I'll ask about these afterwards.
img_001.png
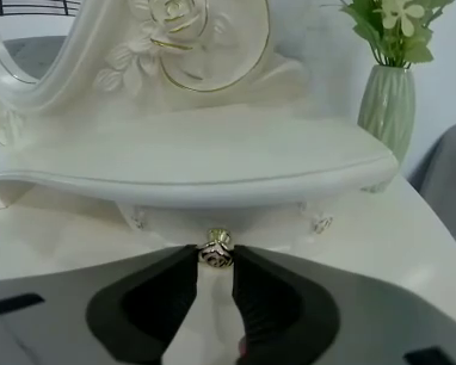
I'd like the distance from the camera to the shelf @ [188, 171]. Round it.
0.08 m
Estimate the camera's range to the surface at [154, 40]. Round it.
0.12 m
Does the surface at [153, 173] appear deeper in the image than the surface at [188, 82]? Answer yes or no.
No
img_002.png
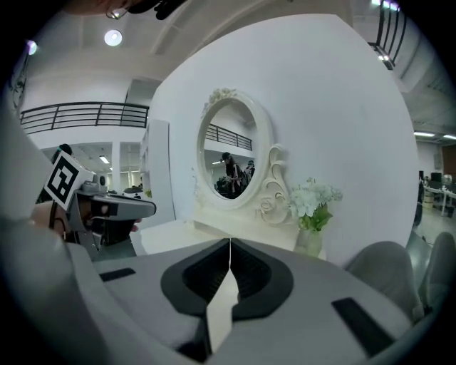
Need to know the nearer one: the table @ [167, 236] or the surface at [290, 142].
The surface at [290, 142]
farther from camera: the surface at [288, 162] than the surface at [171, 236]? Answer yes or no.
No
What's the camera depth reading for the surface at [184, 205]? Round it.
1.04 m
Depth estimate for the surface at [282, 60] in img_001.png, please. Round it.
0.14 m
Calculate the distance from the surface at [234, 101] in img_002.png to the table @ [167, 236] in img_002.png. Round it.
0.87 m
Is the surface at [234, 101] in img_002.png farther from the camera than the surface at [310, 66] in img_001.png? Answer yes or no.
Yes
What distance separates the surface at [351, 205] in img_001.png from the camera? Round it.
0.17 m
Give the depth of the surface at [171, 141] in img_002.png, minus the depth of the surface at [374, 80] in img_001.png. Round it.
1.04 m
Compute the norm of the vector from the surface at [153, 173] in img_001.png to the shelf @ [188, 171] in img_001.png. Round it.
0.02 m
